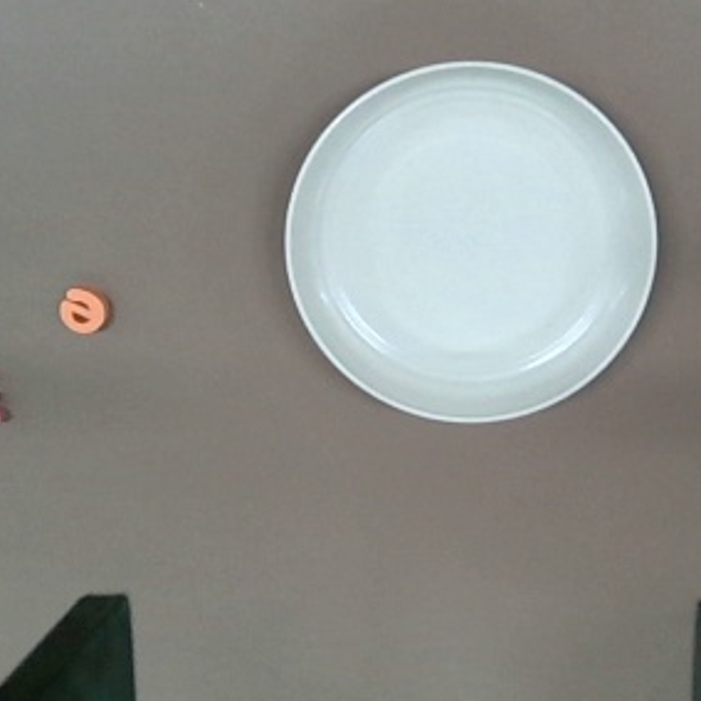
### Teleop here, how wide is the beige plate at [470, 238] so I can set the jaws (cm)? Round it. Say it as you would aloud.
twenty centimetres

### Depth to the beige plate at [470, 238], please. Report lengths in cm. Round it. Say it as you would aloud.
fifty-three centimetres

